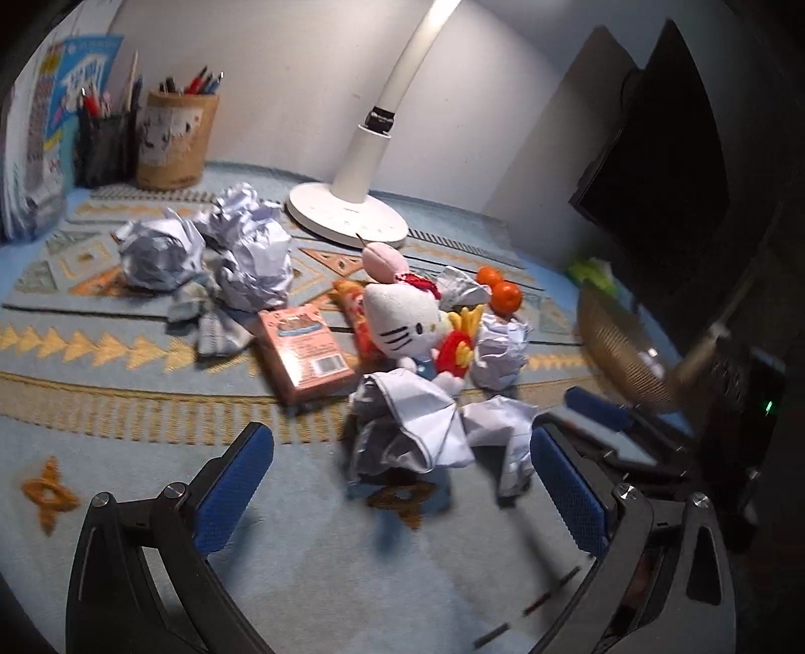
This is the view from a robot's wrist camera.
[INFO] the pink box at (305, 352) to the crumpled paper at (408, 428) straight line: 3.1 inches
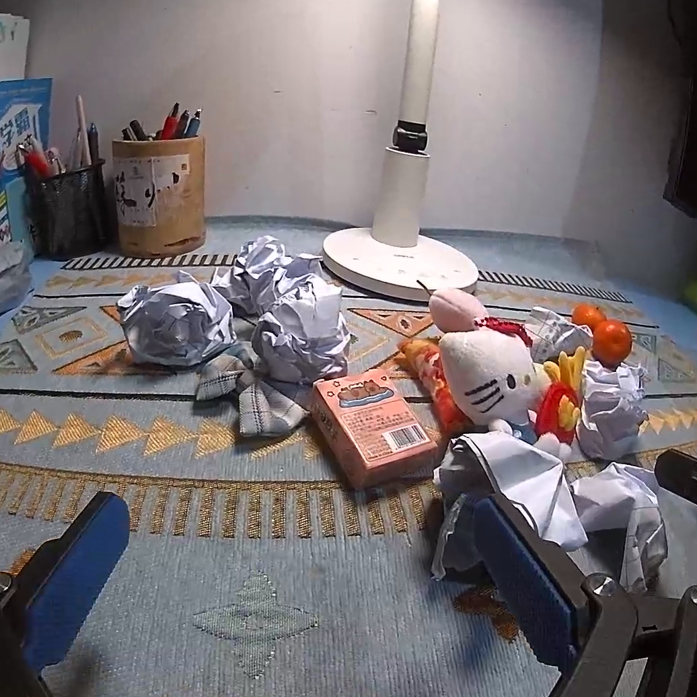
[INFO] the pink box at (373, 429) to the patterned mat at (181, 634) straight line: 4.8 inches
